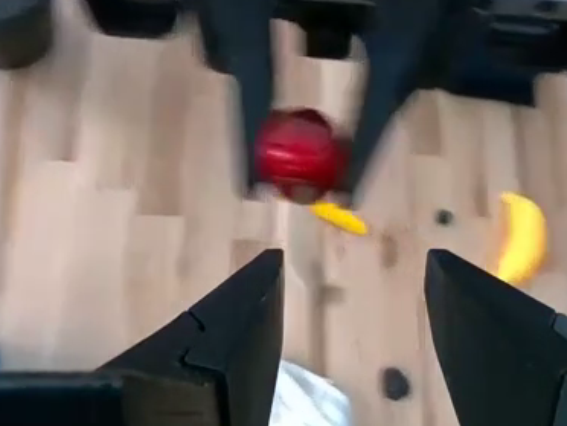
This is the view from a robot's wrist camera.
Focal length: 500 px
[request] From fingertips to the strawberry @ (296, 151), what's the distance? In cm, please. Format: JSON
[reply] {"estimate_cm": 3.2}
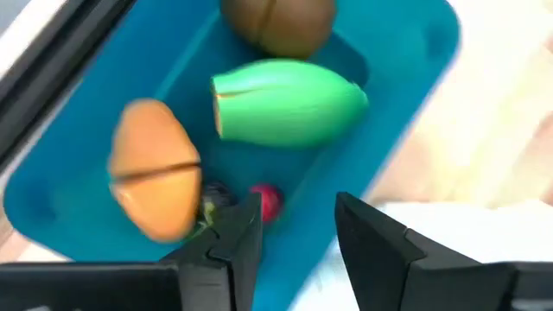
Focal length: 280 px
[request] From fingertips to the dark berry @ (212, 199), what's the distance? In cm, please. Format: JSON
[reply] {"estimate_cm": 7.1}
